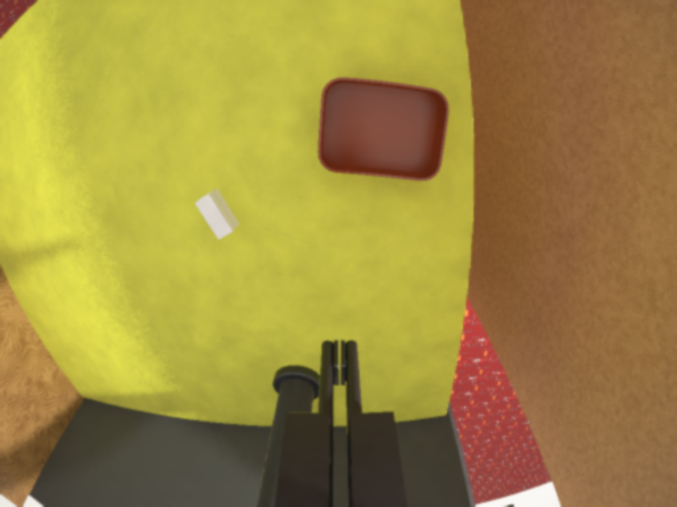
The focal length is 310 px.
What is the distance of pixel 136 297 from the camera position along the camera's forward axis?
45.2 cm

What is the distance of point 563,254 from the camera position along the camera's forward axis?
1.334ft

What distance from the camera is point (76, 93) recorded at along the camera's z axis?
29.2 cm

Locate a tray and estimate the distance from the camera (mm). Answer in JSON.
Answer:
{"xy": [382, 128], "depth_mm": 325}

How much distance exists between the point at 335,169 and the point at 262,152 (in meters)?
0.096

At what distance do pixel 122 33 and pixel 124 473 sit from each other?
874mm

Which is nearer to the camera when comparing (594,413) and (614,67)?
(614,67)

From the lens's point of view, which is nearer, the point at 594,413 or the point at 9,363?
the point at 594,413

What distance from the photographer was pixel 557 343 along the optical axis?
42.8 cm

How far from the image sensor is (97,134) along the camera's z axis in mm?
324

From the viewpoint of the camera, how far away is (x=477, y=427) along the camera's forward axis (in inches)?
70.69

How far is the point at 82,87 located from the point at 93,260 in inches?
11.62

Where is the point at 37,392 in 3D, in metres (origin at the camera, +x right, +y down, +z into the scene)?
(-0.841, 0.390, 0.490)

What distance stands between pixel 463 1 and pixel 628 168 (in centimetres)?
61.5

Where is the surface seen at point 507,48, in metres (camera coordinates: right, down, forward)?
(0.331, -0.403, 0.440)

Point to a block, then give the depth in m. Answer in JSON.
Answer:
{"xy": [217, 214], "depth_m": 0.352}

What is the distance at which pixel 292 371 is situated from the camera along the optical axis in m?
0.487

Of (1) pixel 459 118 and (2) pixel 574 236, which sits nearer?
(1) pixel 459 118

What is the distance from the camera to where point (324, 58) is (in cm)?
29.3
